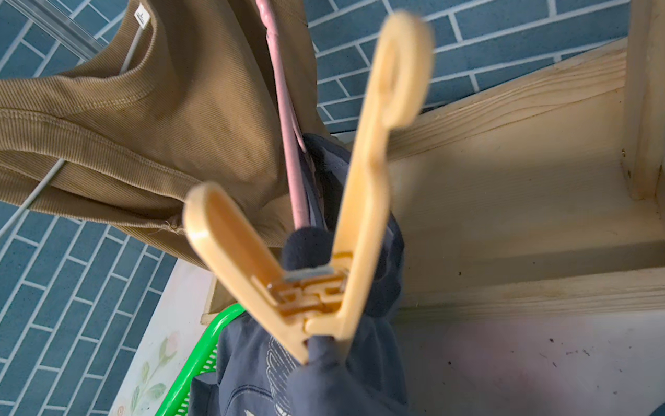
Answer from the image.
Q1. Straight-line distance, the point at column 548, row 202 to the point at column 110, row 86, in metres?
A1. Best guess: 0.403 m.

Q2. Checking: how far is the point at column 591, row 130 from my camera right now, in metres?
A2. 0.380 m, roughly.

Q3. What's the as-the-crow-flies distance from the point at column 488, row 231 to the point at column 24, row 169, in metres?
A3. Best guess: 0.421 m.

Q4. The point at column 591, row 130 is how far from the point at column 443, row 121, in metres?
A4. Estimated: 0.152 m.

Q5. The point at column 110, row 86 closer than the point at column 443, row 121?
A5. Yes

